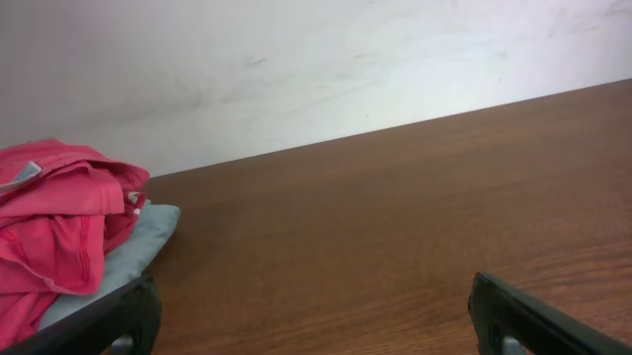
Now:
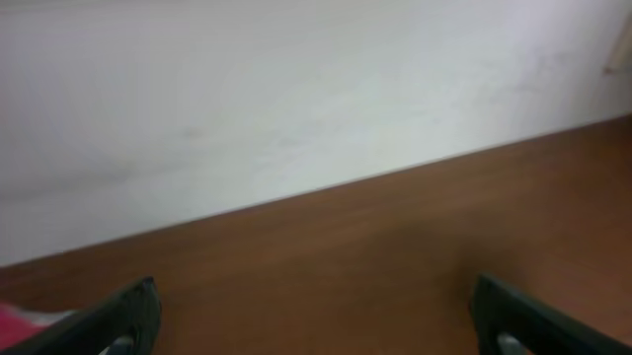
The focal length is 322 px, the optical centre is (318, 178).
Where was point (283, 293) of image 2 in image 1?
[333, 199]
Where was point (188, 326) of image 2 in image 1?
[240, 220]
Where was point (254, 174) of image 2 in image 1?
[312, 107]
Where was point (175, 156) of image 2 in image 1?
[240, 84]
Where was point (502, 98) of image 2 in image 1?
[588, 26]
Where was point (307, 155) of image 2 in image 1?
[364, 89]
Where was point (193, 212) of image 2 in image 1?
[255, 146]
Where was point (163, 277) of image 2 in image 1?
[224, 189]
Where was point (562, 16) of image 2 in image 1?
out of view
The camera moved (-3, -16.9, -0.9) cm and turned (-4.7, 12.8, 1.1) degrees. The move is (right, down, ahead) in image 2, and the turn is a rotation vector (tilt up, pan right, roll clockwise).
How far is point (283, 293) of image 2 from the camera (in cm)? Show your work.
Match in image 1: (333, 199)
Lens distortion: small
With the camera's turn undone = (333, 199) rotated by (4.7, -12.8, -1.1) degrees = (261, 173)
Disparity in y = 173 - 293 = -120 px
Pixels from centre = 173 - 178 = -5 px
Depth = (focal length × move down - pixels from centre × move ahead) / disparity = (322 × (-16.9) - (-5) × (-0.9)) / (-120) = (-5441.8 - 4.5) / (-120) = -5446.3 / (-120) = 45.4 cm
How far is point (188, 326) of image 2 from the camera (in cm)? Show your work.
Match in image 1: (240, 220)
Lens distortion: small
With the camera's turn undone = (240, 220) rotated by (4.7, -12.8, -1.1) degrees = (160, 198)
Disparity in y = 198 - 326 = -128 px
Pixels from centre = 198 - 178 = 20 px
Depth = (focal length × move down - pixels from centre × move ahead) / disparity = (322 × (-16.9) - 20 × (-0.9)) / (-128) = (-5441.8 - (-18)) / (-128) = -5423.8 / (-128) = 42.4 cm
